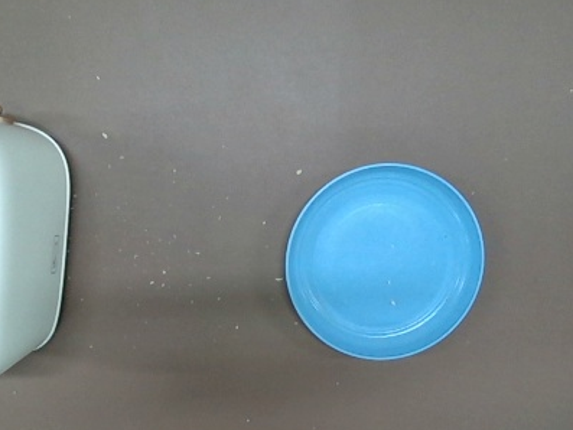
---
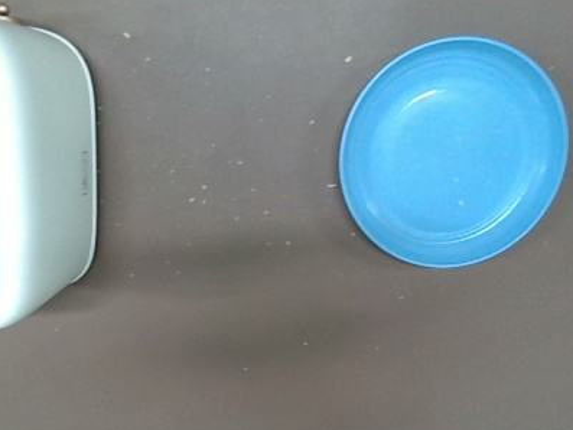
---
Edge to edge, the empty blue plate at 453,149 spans 7.9 inches.
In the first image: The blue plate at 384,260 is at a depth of 22.7 inches.
